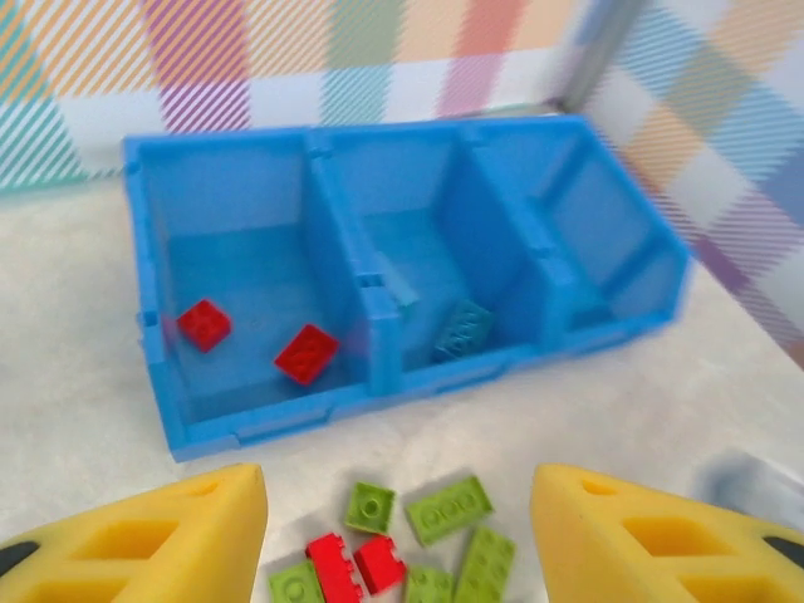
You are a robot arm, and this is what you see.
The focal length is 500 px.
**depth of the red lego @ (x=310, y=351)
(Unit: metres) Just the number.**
0.408

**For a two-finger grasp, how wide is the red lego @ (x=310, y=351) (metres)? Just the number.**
0.047

